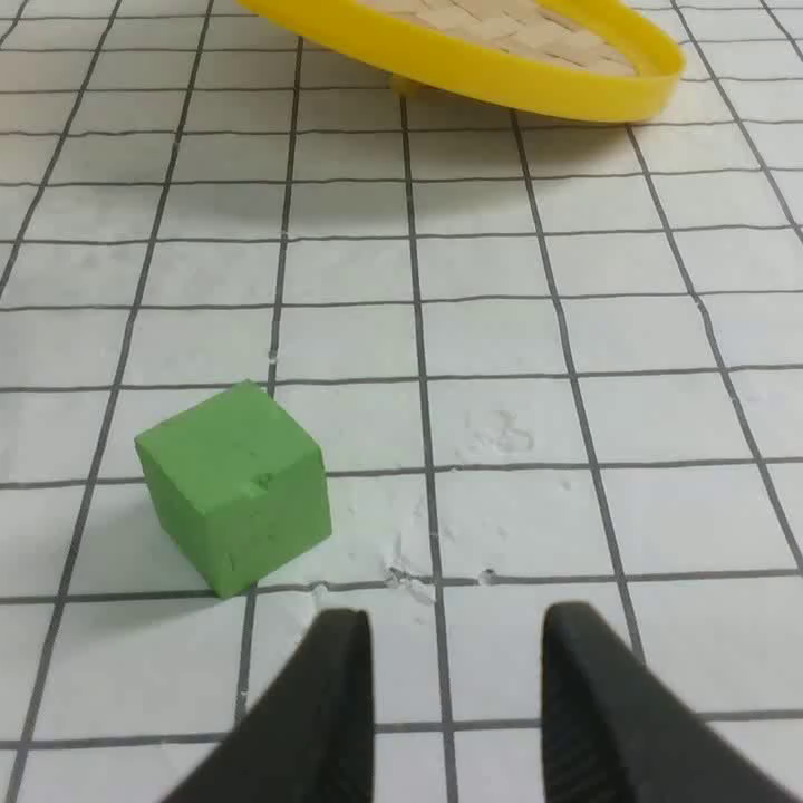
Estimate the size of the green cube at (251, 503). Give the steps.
Real span ≈ 4.7 cm
Opposite edges: (191, 408), (289, 562)
Apparent span = √((289 - 191)² + (562 - 408)²) = 183 px
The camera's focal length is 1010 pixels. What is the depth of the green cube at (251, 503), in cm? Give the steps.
Depth = focal length · real span / apparent span = 1010 · 4.7 / 183 = 25.9 cm
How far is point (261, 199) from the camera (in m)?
0.40
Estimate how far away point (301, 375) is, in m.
0.32
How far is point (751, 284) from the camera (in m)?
0.35
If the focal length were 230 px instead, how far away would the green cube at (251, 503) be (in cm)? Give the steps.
Depth = focal length · real span / apparent span = 230 · 4.7 / 183 = 5.9 cm
